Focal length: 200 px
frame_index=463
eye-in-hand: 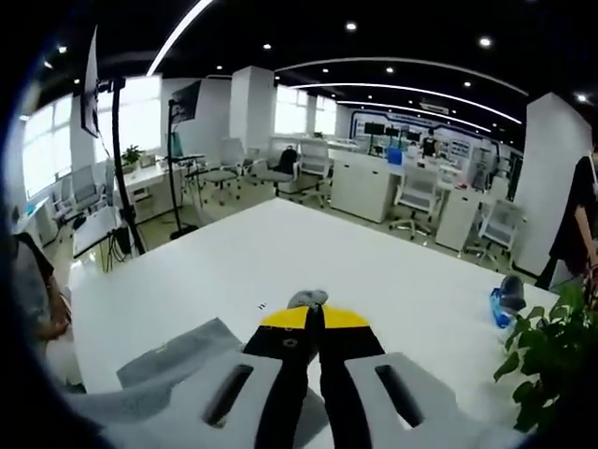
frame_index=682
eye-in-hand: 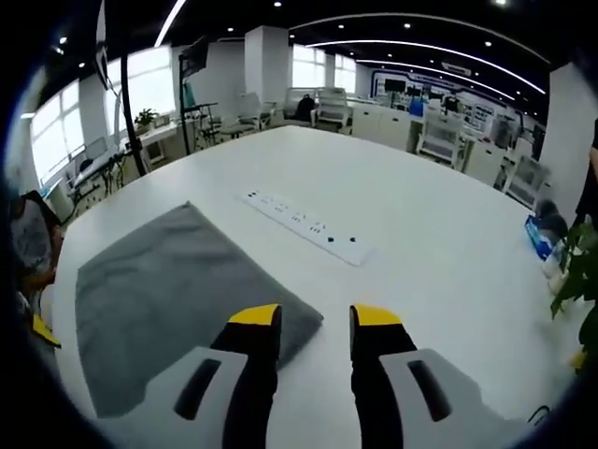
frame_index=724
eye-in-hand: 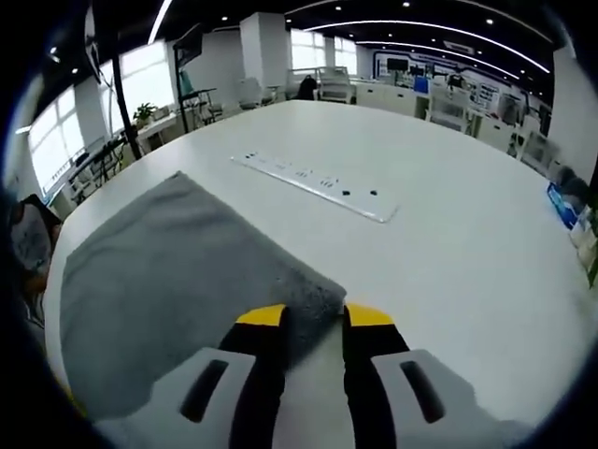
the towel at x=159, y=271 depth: 0.15m
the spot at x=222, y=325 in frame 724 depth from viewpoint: 0.12m
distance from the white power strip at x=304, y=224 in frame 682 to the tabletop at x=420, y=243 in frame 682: 0.20m
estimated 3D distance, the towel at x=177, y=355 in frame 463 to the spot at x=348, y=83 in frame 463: 5.78m
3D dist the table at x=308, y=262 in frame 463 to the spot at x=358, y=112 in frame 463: 6.73m
